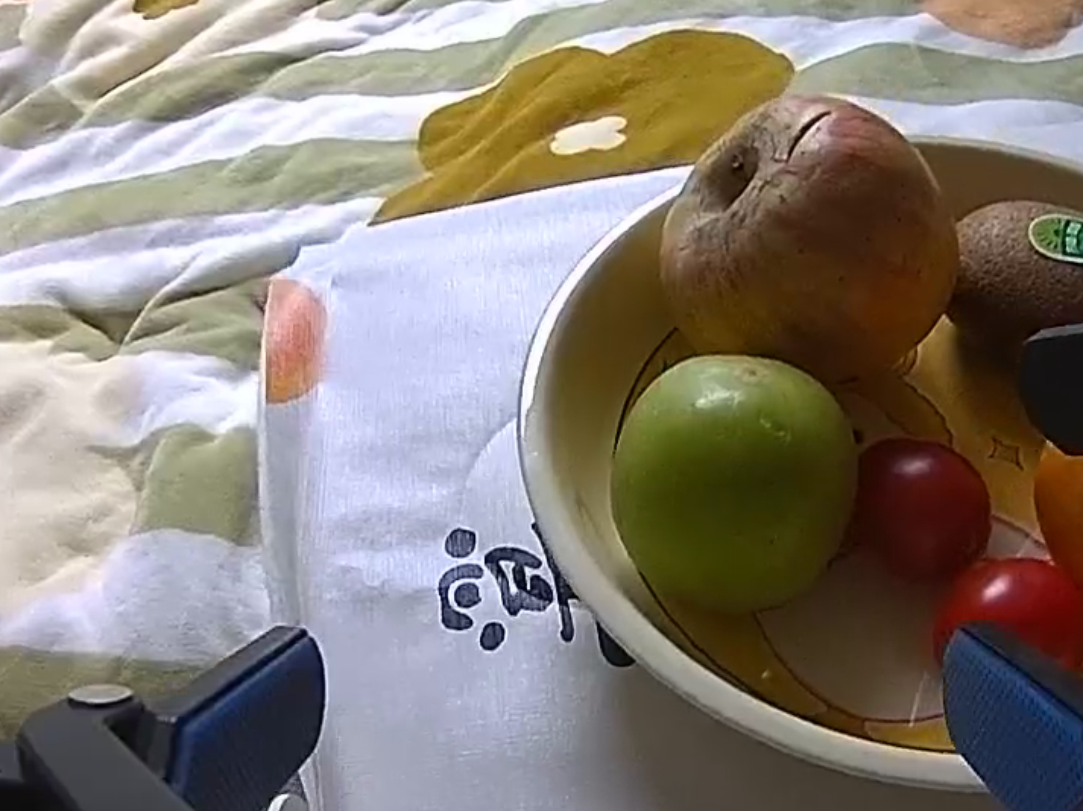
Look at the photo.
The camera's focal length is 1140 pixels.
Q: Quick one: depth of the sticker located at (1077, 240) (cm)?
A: 26.4 centimeters
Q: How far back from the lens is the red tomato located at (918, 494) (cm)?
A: 23.2 centimeters
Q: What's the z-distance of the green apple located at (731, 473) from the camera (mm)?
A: 217 millimeters
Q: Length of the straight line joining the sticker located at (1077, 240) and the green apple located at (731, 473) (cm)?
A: 11.5 centimeters
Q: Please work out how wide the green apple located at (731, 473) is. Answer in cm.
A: 4.9 centimeters
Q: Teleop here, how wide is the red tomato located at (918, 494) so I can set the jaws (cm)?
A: 3.0 centimeters
